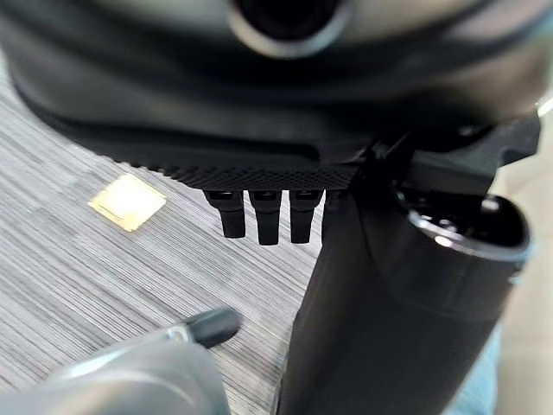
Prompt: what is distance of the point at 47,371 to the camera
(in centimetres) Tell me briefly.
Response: The point at 47,371 has a depth from the camera of 49.3 centimetres.

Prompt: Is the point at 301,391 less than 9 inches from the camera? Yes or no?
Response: yes

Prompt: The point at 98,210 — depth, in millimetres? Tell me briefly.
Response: The z-distance from the camera to the point at 98,210 is 598 millimetres.

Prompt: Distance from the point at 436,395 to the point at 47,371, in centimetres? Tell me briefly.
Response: Taking depth into account, the point at 47,371 and the point at 436,395 are 70.1 centimetres apart.

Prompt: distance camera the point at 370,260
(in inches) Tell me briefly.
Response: The distance from the camera to the point at 370,260 is 2.5 inches.

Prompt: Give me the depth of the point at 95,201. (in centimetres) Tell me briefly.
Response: The z-distance from the camera to the point at 95,201 is 60.2 centimetres.

